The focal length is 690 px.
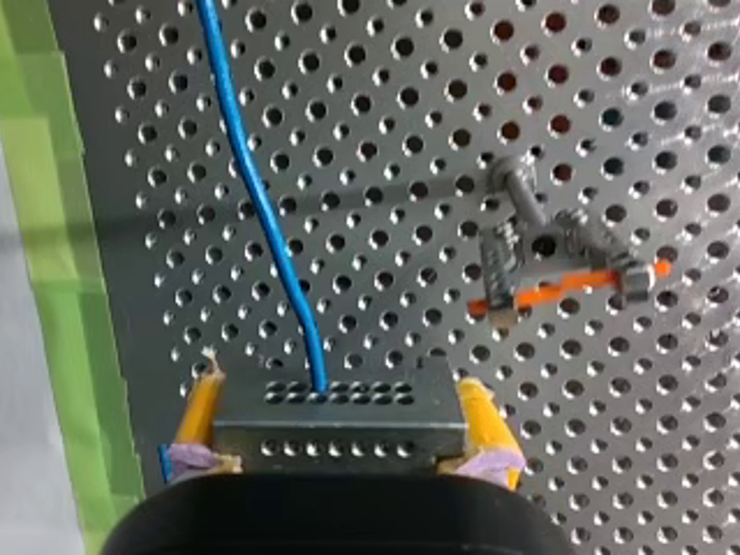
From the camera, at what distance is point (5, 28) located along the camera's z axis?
31.3cm

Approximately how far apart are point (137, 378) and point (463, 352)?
168 millimetres

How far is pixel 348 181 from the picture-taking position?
31.6 centimetres

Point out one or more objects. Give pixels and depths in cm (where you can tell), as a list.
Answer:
- perforated metal table (671, 461): 33.5 cm
- grey perforated block connector (336, 428)
- thin blue cable (257, 197)
- orange clip (579, 283): 14.8 cm
- green tape (56, 253): 34.2 cm

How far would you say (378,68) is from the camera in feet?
0.977

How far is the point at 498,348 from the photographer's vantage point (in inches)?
12.83

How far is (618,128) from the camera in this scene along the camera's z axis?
0.293 meters

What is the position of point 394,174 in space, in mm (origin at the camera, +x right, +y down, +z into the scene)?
(11, -46, 313)

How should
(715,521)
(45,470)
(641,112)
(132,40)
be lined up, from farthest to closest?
(45,470) > (715,521) > (132,40) > (641,112)

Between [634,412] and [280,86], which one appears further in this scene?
[634,412]

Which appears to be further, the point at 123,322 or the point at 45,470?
the point at 45,470

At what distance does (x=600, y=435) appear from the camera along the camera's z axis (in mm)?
332

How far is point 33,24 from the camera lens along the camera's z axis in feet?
1.019

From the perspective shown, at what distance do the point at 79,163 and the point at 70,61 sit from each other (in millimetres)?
46

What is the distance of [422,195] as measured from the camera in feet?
1.031

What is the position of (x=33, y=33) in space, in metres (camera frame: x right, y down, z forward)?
(-0.152, -0.110, 0.312)

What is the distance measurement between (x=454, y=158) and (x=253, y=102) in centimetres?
9.2

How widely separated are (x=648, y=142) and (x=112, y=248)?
247 mm
